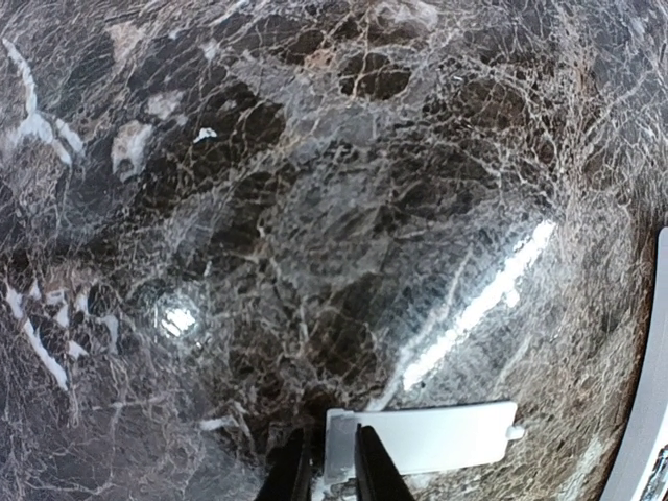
Taking depth into account, the point at 43,360 and the point at 197,297 are 64 millimeters apart.
The camera sees the point at 353,432 at a depth of 93 millimeters.
The actual distance between the point at 434,125 and the point at 230,422 is close to 102 millimeters.
The depth of the point at 43,360 is 89 millimeters.
From the lens, the point at 477,188 is about 93 millimeters away.
